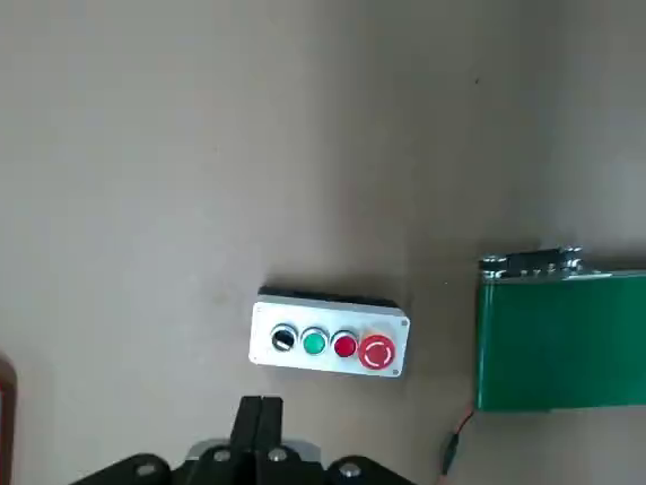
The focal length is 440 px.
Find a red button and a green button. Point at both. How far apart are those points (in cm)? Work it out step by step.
Red button: pixel (376, 353), depth ≈ 45.7 cm
Green button: pixel (313, 344), depth ≈ 46.8 cm
Difference in the image plane ≈ 6.6 cm
Depth difference = 46.8 - 45.7 = 1.1 cm
Total distance = sqrt(difference in the image plane^2 + depth difference^2) = sqrt(6.6^2 + 1.1^2) = 6.7 cm
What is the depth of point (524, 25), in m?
0.47
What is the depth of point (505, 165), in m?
0.50
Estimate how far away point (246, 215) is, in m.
0.52
